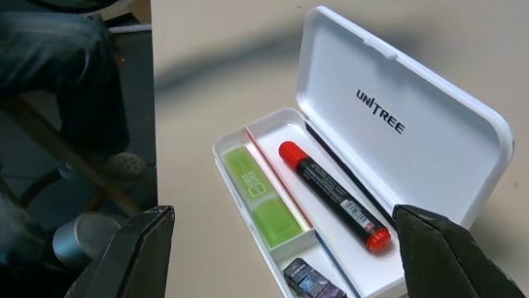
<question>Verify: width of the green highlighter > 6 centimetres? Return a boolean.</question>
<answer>False</answer>
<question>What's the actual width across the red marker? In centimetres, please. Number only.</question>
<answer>1.7</answer>
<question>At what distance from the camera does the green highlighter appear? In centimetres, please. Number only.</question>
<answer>28.2</answer>
